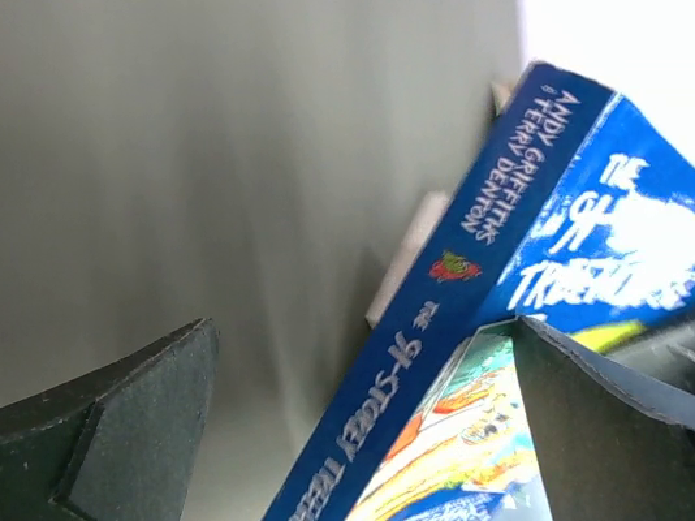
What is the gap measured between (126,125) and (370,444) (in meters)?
0.149

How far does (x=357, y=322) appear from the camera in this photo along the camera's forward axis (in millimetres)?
333

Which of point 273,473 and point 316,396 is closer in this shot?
point 273,473

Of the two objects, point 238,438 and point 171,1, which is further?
point 238,438

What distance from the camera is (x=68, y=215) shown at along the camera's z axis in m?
0.178

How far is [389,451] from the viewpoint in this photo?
14.0 centimetres

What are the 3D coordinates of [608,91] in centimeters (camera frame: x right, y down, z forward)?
(5.7, -3.7, 10.9)

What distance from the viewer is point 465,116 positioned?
508 millimetres

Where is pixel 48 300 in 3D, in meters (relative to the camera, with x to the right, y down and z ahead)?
(-0.100, 0.013, 0.172)

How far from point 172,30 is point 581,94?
0.174 metres

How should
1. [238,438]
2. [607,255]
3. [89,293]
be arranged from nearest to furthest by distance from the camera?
[607,255] → [89,293] → [238,438]

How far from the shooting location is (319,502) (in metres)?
0.146

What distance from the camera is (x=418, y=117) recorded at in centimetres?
41.6

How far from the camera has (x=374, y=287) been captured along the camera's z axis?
35.1cm

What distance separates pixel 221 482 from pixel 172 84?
0.584 ft

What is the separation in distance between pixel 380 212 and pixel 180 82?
6.98 inches

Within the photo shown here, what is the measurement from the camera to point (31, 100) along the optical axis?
6.65 inches

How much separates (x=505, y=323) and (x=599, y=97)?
0.061 m

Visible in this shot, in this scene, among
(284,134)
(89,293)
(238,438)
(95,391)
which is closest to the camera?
(95,391)

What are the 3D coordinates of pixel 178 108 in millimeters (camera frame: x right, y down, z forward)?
(-72, -65, 218)

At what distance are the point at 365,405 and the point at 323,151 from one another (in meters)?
0.197

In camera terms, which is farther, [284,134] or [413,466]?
[284,134]

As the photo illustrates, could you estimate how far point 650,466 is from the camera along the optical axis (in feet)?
0.248
